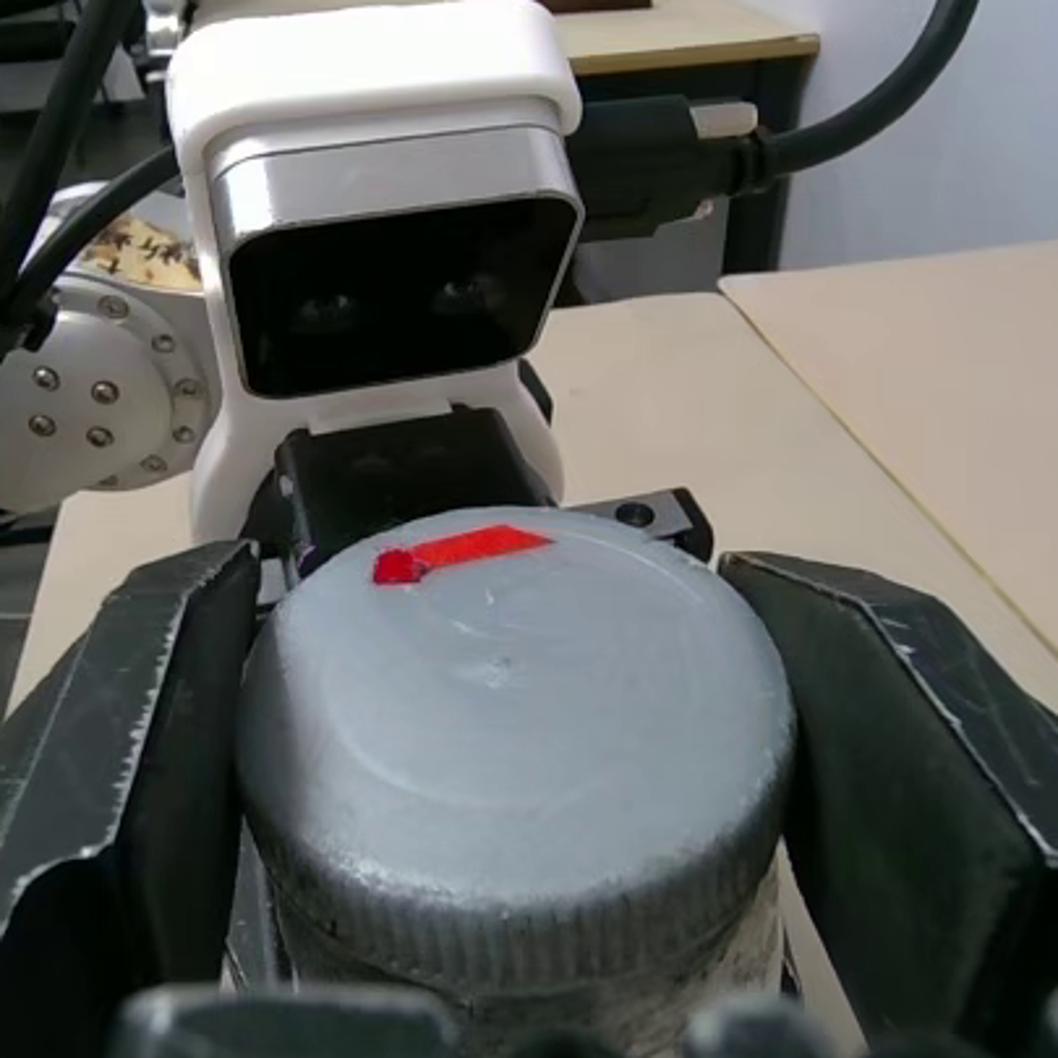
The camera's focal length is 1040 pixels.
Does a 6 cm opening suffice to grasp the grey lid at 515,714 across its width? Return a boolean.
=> true
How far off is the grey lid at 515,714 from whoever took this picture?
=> 8.1 cm
